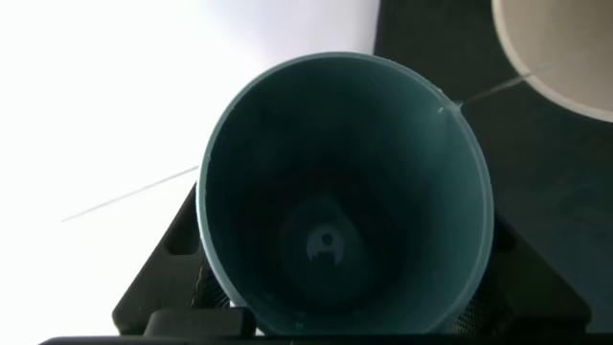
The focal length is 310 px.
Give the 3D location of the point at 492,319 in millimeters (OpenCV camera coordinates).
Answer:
(46, 35, 72)

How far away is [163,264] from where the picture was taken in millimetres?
77

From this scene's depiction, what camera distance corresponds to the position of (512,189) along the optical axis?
215mm

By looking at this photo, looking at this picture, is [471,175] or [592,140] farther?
[592,140]

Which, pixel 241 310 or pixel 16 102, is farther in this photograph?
pixel 16 102

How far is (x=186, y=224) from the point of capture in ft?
0.291

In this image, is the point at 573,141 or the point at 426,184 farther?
the point at 573,141

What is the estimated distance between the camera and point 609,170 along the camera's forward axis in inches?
6.63

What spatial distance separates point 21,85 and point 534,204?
529 millimetres

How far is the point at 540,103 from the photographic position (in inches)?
7.49

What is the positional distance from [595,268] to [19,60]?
0.568 meters

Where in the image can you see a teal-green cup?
(346, 192)

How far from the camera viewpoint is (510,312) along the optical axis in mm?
67

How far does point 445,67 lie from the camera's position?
244 millimetres

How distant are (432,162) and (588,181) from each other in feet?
0.500

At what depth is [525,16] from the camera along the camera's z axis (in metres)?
0.109

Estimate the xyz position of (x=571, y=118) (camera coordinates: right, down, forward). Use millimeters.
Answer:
(157, -31, 178)

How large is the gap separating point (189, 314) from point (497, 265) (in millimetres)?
73
